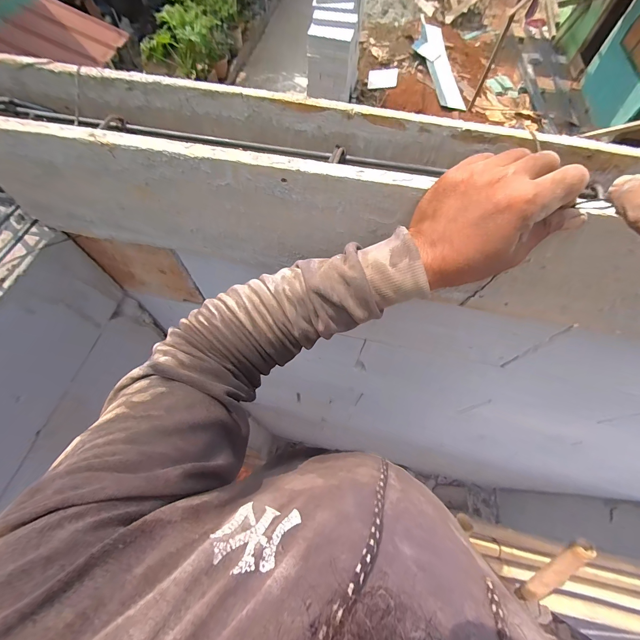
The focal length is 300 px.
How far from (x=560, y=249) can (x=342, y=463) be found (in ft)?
1.137

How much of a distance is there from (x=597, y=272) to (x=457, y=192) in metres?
0.198

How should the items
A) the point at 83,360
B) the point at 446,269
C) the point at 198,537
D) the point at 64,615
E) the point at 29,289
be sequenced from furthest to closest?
the point at 83,360
the point at 29,289
the point at 446,269
the point at 198,537
the point at 64,615

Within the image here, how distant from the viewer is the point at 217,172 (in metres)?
0.304

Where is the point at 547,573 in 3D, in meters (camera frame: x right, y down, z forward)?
(0.779, 0.868, 1.028)

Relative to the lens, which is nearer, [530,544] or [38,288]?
[38,288]

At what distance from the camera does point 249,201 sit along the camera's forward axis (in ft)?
1.065

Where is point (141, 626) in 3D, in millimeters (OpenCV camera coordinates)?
(-84, 144, 141)

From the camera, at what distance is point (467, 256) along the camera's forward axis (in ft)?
0.800

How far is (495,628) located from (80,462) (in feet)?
0.992

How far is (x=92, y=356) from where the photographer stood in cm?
59.6

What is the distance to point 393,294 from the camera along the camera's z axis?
0.882ft

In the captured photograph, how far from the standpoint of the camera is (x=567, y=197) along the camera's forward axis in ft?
0.728

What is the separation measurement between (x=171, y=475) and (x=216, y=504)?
49 millimetres

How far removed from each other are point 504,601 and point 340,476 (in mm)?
174

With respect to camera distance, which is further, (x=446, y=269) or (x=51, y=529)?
(x=446, y=269)

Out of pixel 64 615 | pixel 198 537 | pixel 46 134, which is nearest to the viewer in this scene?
pixel 64 615

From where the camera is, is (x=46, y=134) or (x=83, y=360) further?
(x=83, y=360)

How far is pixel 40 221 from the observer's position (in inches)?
17.90

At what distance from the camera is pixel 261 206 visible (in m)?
0.328

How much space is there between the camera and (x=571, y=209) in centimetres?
25.1

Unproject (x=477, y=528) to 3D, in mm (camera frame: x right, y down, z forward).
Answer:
(697, 923, 1332)

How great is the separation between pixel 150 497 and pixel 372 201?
302 millimetres
